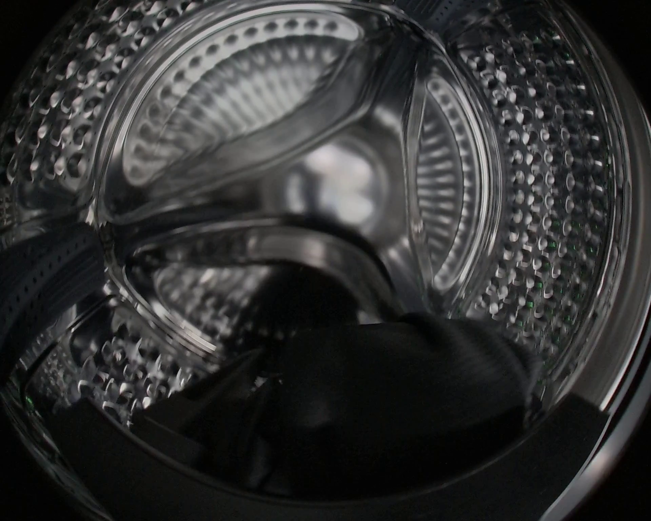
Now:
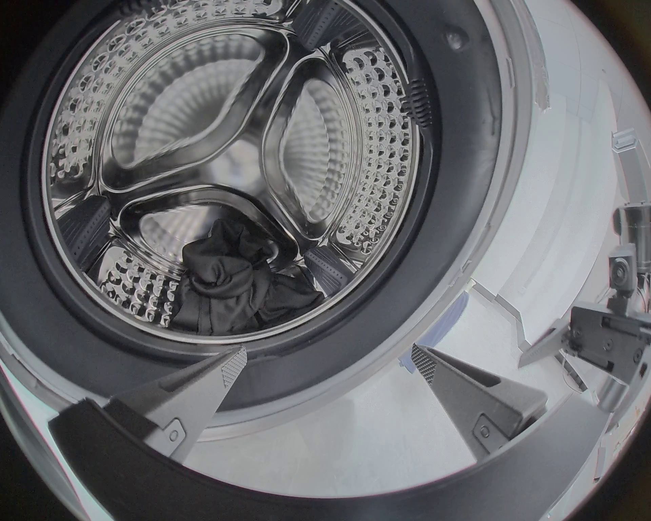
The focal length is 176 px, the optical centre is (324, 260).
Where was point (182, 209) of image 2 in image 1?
[226, 267]
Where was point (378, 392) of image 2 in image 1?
out of view
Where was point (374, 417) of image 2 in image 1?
out of view
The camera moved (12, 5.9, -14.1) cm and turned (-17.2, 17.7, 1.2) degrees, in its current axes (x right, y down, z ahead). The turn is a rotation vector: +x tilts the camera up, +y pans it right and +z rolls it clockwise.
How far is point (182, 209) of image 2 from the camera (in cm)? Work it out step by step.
Same point in image 1: (226, 267)
Lens distortion: too large to triangulate
Depth by eye ≈ 24.5 cm
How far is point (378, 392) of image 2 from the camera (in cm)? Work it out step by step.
Same point in image 1: out of view, so can't triangulate
Depth by eye ≈ 45.9 cm
